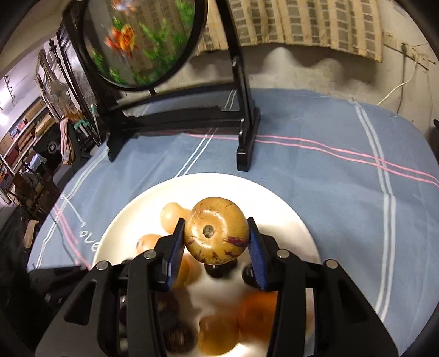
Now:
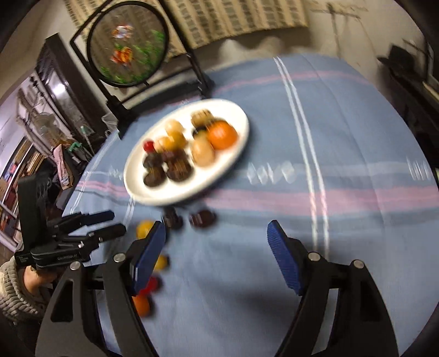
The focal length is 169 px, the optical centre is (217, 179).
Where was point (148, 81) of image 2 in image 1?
[158, 87]
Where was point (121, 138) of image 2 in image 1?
[112, 160]
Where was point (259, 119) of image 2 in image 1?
hidden
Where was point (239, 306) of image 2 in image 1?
out of view
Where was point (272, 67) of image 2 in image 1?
[354, 128]
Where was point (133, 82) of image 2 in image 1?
[133, 85]
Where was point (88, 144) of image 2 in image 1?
[95, 125]
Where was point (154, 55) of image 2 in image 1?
[171, 46]
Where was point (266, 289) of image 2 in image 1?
out of view
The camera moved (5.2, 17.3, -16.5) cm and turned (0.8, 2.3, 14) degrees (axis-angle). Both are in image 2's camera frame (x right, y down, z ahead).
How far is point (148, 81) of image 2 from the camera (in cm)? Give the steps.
In image 1: (158, 87)
Lens distortion: too large to triangulate
Depth ≈ 42.8 cm
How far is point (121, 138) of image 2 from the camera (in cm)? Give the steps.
In image 1: (112, 160)
Lens distortion: too large to triangulate
Depth ≈ 51.7 cm
